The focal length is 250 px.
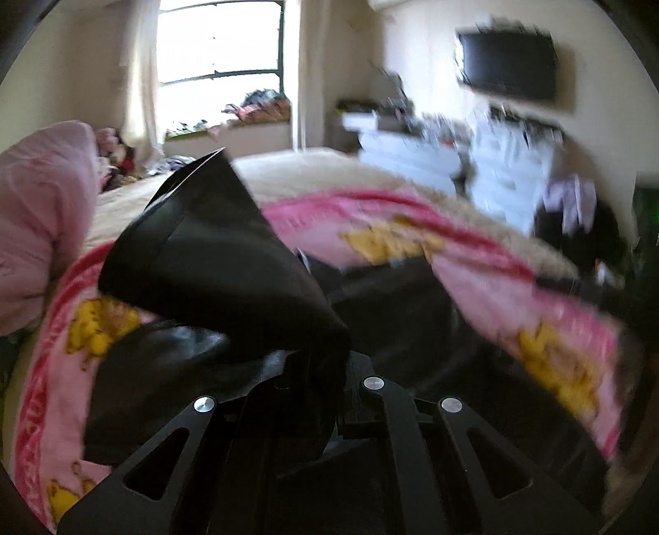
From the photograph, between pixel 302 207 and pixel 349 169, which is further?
pixel 349 169

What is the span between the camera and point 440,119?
162.0 centimetres

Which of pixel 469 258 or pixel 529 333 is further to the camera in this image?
pixel 469 258

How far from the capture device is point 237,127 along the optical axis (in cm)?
223.3

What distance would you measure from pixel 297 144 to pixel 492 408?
2.764 meters

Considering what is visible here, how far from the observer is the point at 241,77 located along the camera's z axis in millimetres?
2160

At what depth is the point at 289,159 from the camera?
1266 mm

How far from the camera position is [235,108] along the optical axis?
2.225m

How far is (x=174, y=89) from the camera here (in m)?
1.802

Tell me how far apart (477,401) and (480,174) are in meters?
1.472

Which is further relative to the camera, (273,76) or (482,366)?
(273,76)

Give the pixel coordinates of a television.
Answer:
[507,66]

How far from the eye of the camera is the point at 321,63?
2.023 m

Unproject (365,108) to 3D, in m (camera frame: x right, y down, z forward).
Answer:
(0.422, -1.798, 2.366)

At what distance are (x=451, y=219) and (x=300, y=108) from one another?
237.4 cm

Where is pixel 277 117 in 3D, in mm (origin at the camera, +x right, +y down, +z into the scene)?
(-539, -1650, 2345)

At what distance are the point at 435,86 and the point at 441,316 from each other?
219.0cm

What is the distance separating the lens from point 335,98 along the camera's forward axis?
7.863ft
